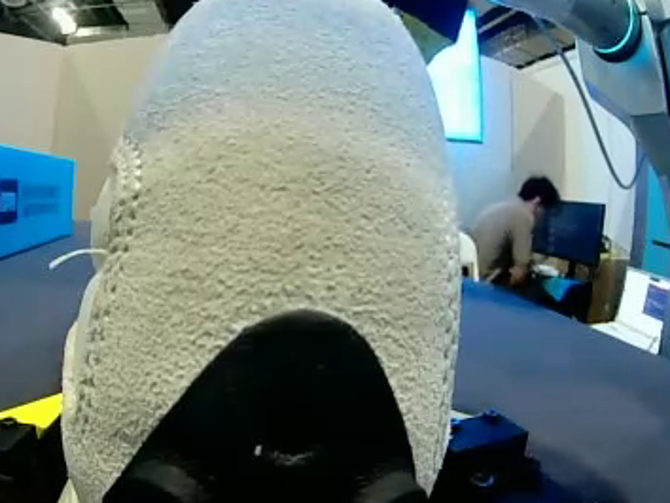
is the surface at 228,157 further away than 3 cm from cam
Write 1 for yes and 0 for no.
1
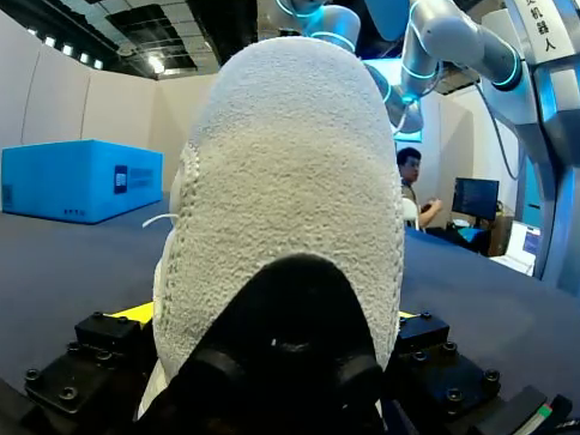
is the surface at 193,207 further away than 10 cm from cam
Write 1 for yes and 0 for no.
0
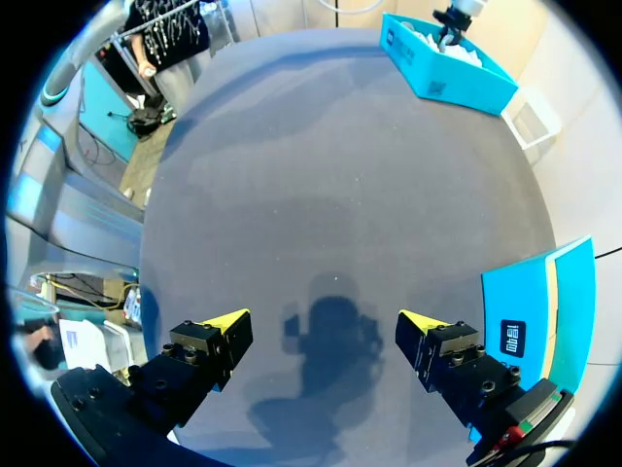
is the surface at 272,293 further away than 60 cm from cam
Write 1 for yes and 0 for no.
0
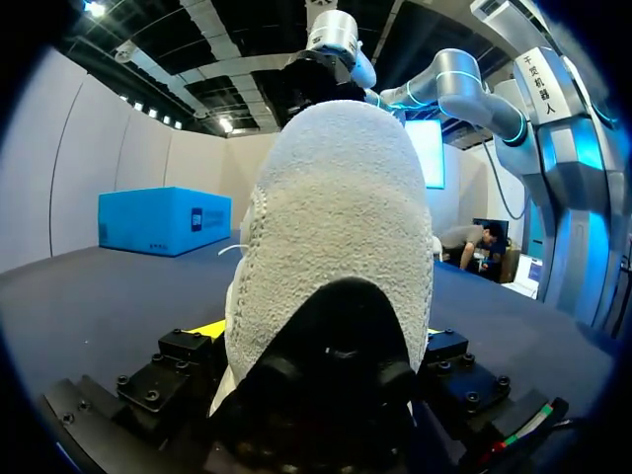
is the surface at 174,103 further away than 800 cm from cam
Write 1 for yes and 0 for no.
0
